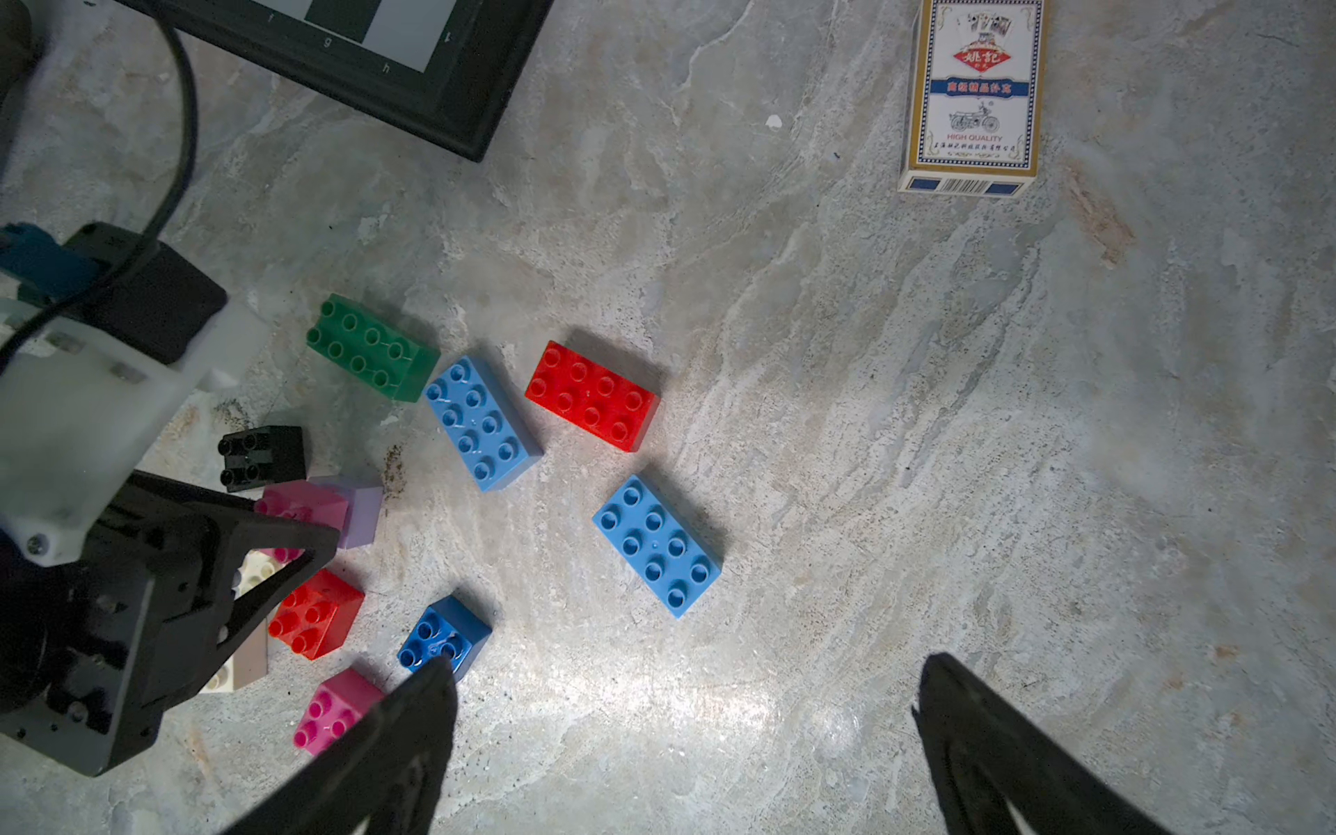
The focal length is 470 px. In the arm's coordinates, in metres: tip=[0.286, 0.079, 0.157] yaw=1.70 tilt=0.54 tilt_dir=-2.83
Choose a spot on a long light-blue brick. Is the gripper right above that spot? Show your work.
Long light-blue brick: pixel (656, 545)
Where the gripper would land: (714, 537)
Gap right in the image ≈ -0.027 m
Gap up in the image ≈ -0.001 m
Image right, in the arm's axes = (cos(yaw), sin(yaw)) = (cos(1.70), sin(1.70)) = (-0.129, 0.992)
Image up, in the arm's axes = (-sin(yaw), cos(yaw)) = (-0.992, -0.129)
Move = gap right · image right + gap up · image up = -0.027 · (-0.129, 0.992) + (-0.001) · (-0.992, -0.129) = (0.004, -0.027) m
Target = tip + move = (0.286, 0.079) + (0.004, -0.027) = (0.290, 0.052) m
Distance to move = √(0.004² + (-0.027)²) = 0.027 m
Lined up (within 0.02 m)? 0.027 ≥ 0.02, so no
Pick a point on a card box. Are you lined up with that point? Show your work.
Card box: pixel (970, 101)
Where the gripper would land: (714, 537)
Gap right in the image ≈ 0.123 m
Gap up in the image ≈ 0.199 m
Image right, in the arm's axes = (cos(yaw), sin(yaw)) = (cos(1.70), sin(1.70)) = (-0.129, 0.992)
Image up, in the arm's axes = (-sin(yaw), cos(yaw)) = (-0.992, -0.129)
Move = gap right · image right + gap up · image up = 0.123 · (-0.129, 0.992) + 0.199 · (-0.992, -0.129) = (-0.213, 0.096) m
Target = tip + move = (0.286, 0.079) + (-0.213, 0.096) = (0.073, 0.175) m
Distance to move = √((-0.213)² + 0.096²) = 0.234 m
Lined up (within 0.02 m)? 0.234 ≥ 0.02, so no
